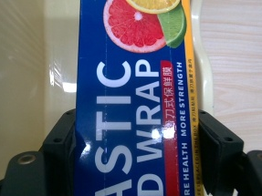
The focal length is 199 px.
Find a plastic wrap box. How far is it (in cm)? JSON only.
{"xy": [131, 113], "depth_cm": 8.6}
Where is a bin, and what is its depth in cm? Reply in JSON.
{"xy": [13, 82], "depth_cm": 17.6}
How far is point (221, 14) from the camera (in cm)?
31.5
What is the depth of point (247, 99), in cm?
32.3
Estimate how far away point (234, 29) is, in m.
0.319
